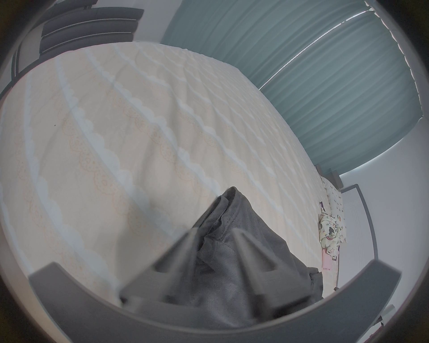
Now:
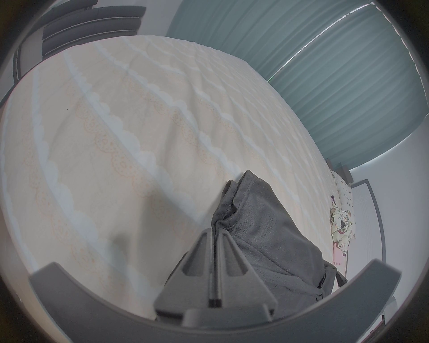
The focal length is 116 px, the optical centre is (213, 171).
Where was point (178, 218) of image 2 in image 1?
[153, 232]
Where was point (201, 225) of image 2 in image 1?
[175, 239]
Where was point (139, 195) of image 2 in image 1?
[119, 212]
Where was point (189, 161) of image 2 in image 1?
[165, 178]
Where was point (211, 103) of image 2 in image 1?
[193, 116]
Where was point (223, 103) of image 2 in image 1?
[206, 115]
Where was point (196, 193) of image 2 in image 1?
[171, 209]
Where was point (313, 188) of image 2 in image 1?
[299, 196]
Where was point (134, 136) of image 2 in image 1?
[114, 155]
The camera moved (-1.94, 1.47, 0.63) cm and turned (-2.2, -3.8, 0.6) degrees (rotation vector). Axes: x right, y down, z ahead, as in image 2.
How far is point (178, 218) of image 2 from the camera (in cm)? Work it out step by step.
Match in image 1: (153, 232)
Lens distortion: too large to triangulate
Depth by eye ~ 9.7 cm
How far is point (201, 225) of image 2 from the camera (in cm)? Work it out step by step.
Match in image 1: (175, 239)
Lens distortion: too large to triangulate
Depth by eye ~ 10.5 cm
